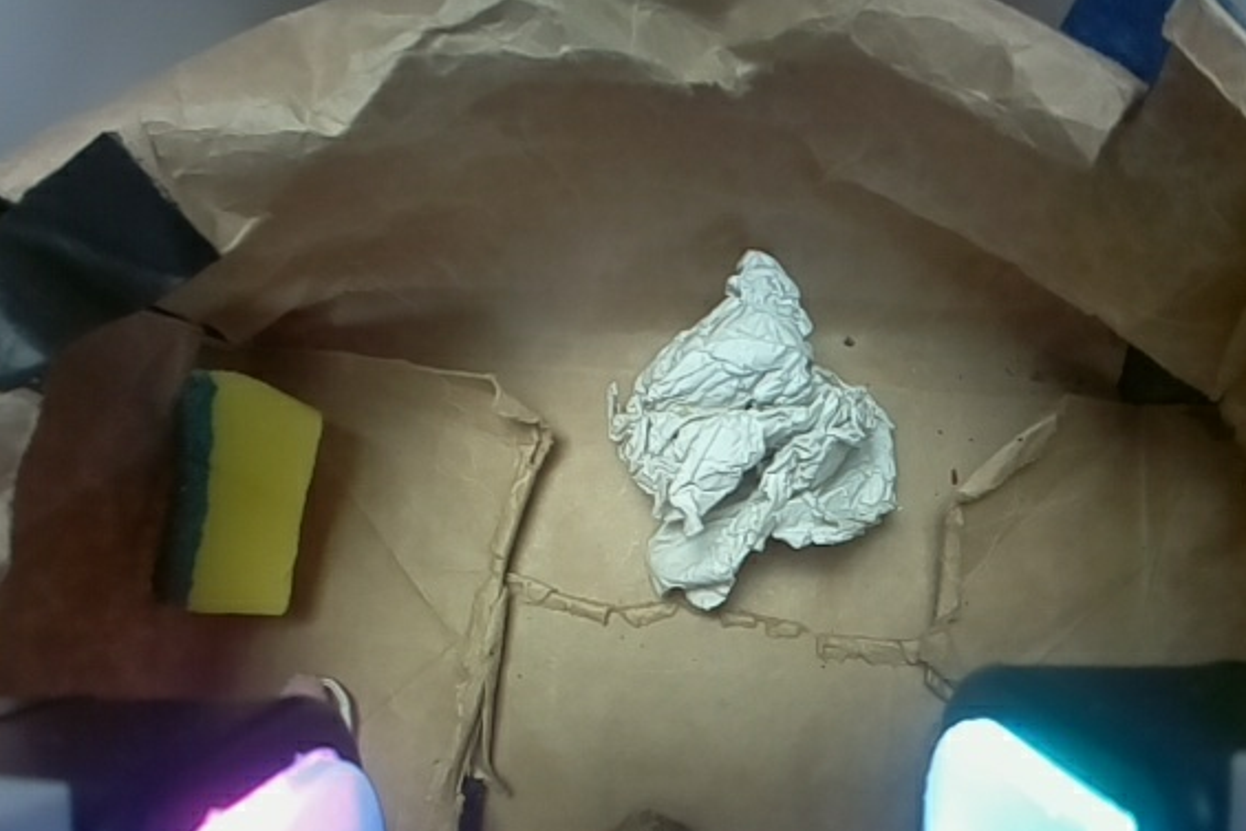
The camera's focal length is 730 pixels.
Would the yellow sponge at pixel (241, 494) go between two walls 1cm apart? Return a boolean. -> false
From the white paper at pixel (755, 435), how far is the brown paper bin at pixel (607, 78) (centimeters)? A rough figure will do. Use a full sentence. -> Taking depth into account, the white paper at pixel (755, 435) and the brown paper bin at pixel (607, 78) are 7cm apart.
